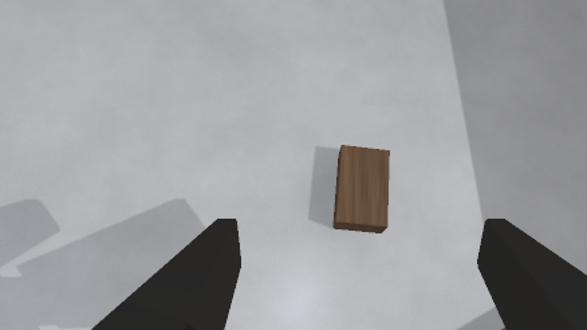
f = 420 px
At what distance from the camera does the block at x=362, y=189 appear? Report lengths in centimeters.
Close to 23.5 centimeters.
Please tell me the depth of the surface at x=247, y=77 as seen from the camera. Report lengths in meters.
It's roughly 0.282 meters from the lens.
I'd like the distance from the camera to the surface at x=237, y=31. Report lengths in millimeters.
Around 296 millimeters.
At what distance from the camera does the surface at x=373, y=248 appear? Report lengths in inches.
Approximately 9.4 inches.
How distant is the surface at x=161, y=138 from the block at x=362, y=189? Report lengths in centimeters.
About 12.5 centimeters apart.
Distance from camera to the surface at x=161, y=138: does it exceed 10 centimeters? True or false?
True.
